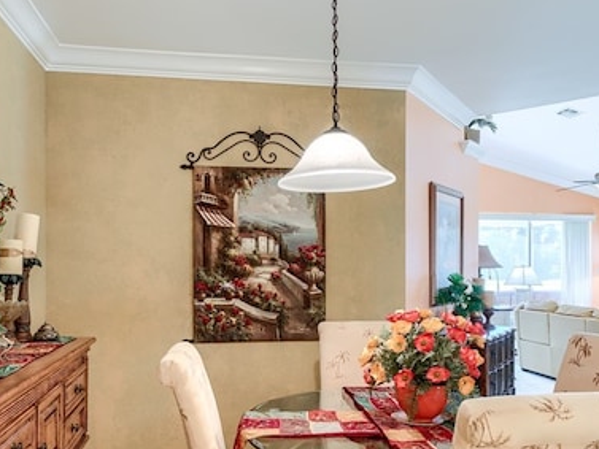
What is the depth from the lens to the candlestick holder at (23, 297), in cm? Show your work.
Edge pixels: (33, 256), (22, 340)
Physical span parallel to the image plane ≈ 37.1 cm
Apparent span = √((33 − 22)² + (340 − 256)²) = 85 px
Focal length ≈ 520 px
Distance = focal length × physical span ÷ apparent span = 520 × 37.1 ÷ 85 = 227.0 cm
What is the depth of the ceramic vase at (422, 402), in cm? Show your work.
Edge pixels: (396, 397), (448, 397)
Physical span parallel to the image plane ≈ 19.4 cm
Apparent span = 448 − 396 = 52 px
Distance = focal length × physical span ÷ apparent span = 520 × 19.4 ÷ 52 = 194.0 cm
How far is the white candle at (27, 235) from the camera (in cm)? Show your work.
Edge pixels: (30, 213), (25, 257)
Physical span parallel to the image plane ≈ 20.2 cm
Apparent span = √((30 − 25)² + (257 − 213)²) = 44 px
Distance = focal length × physical span ÷ apparent span = 520 × 20.2 ÷ 44 = 238.7 cm
